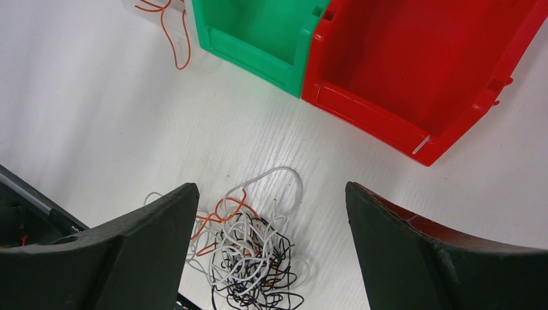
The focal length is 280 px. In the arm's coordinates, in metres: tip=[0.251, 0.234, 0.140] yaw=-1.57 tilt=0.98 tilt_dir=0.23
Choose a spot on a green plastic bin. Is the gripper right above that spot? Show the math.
Green plastic bin: pixel (256, 32)
Going straight down, the gripper lands at: (315, 180)
Error right in the picture ≈ -0.060 m
Error up in the picture ≈ 0.156 m
Picture right, in the arm's axes = (cos(yaw), sin(yaw)) = (cos(-1.57), sin(-1.57)) = (0.001, -1.000)
Picture up, in the arm's axes = (-sin(yaw), cos(yaw)) = (1.000, 0.001)
Move = error right * picture right + error up * picture up = -0.060 * (0.001, -1.000) + 0.156 * (1.000, 0.001) = (0.156, 0.060) m
Goal = tip + move = (0.251, 0.234) + (0.156, 0.060) = (0.407, 0.294) m
Distance to move = sqrt(0.156^2 + 0.060^2) = 0.167 m
Lined up (within 0.02 m)? 0.167 >= 0.02, so no
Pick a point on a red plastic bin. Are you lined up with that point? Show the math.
Red plastic bin: pixel (413, 59)
Going straight down, the gripper lands at: (315, 180)
Error right in the picture ≈ 0.091 m
Error up in the picture ≈ 0.108 m
Picture right, in the arm's axes = (cos(yaw), sin(yaw)) = (cos(-1.57), sin(-1.57)) = (0.001, -1.000)
Picture up, in the arm's axes = (-sin(yaw), cos(yaw)) = (1.000, 0.001)
Move = error right * picture right + error up * picture up = 0.091 * (0.001, -1.000) + 0.108 * (1.000, 0.001) = (0.108, -0.091) m
Goal = tip + move = (0.251, 0.234) + (0.108, -0.091) = (0.359, 0.143) m
Distance to move = sqrt(0.108^2 + (-0.091)^2) = 0.141 m
Lined up (within 0.02 m)? 0.141 >= 0.02, so no
